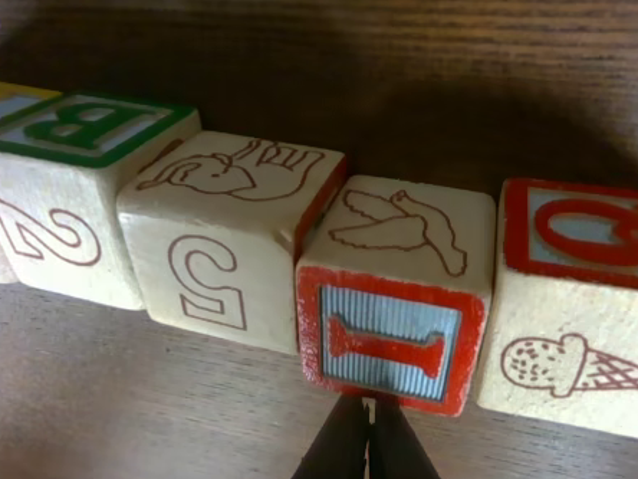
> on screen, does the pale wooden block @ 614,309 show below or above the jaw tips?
Above.
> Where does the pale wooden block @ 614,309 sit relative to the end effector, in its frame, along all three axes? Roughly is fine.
3 cm right; 4 cm up; 2 cm back.
